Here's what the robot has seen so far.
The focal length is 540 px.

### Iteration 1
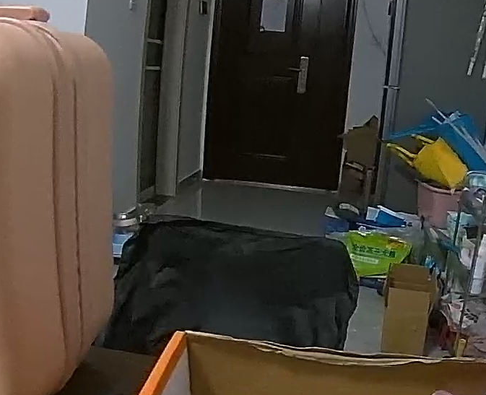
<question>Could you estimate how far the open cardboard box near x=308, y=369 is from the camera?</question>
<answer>~29 centimetres.</answer>
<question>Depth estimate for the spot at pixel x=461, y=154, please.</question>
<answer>~223 centimetres.</answer>
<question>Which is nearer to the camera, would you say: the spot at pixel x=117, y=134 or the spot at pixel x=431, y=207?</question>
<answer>The spot at pixel x=431, y=207.</answer>
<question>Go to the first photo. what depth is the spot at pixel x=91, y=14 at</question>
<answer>~244 centimetres.</answer>

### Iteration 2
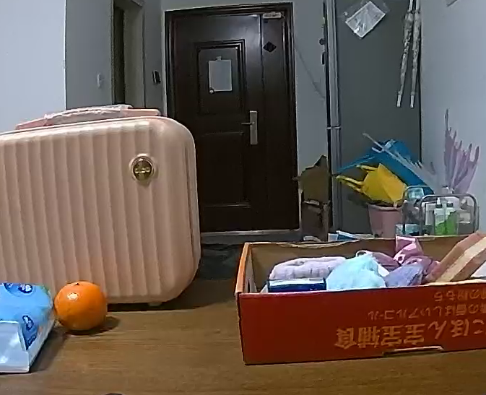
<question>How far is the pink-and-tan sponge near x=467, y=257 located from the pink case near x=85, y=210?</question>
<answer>~45 centimetres.</answer>
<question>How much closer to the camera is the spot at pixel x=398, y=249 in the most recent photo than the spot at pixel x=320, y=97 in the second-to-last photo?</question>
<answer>380 centimetres.</answer>
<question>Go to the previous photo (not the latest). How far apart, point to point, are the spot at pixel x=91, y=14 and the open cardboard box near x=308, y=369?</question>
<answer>~250 centimetres.</answer>
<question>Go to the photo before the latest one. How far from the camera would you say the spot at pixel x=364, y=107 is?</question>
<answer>~442 centimetres.</answer>
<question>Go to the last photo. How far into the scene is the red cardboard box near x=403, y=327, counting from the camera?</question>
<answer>~47 centimetres.</answer>
